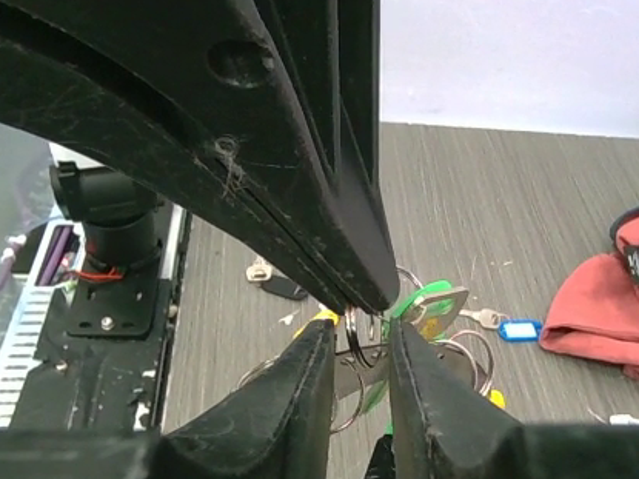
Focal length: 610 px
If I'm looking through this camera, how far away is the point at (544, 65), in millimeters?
798 mm
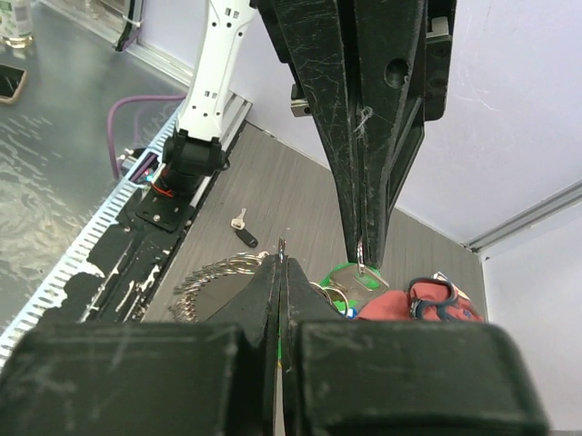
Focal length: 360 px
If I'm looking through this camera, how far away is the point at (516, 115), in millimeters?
713 mm
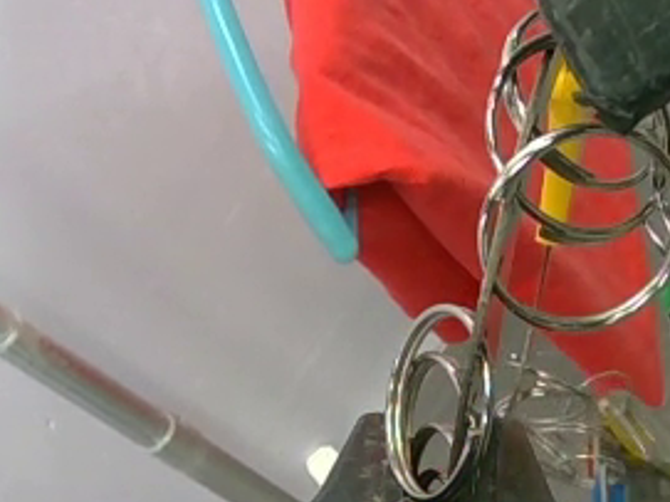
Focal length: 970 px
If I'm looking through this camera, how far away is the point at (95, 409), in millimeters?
509 mm
